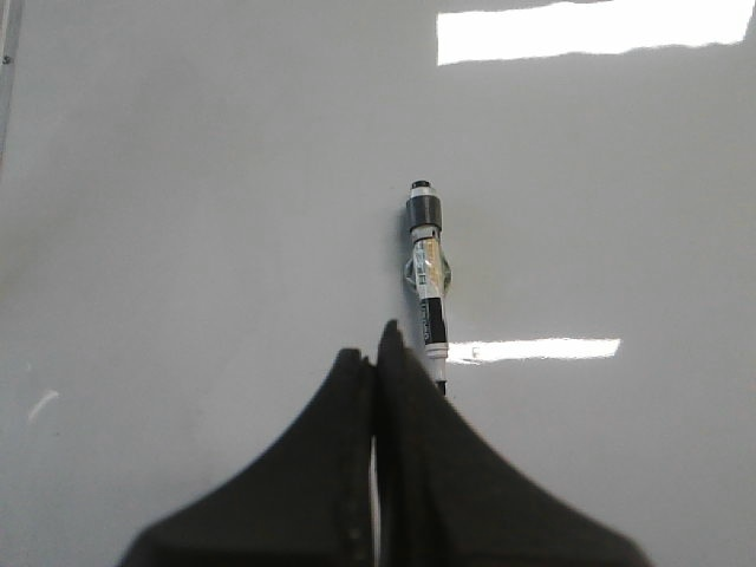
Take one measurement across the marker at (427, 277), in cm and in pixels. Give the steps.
Actual size ≈ 11.4 cm
Endpoints: (427, 181), (427, 357)
Size in pixels = 357 - 181 = 176 px
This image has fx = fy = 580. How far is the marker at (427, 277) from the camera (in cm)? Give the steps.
Distance = focal length × actual size / size in pixels = 580 × 11.4 / 176 = 37.6 cm
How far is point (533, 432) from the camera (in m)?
0.361
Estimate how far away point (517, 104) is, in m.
0.418
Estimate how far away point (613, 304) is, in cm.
38.1
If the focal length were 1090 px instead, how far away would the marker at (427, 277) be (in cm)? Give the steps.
Distance = focal length × actual size / size in pixels = 1090 × 11.4 / 176 = 70.6 cm
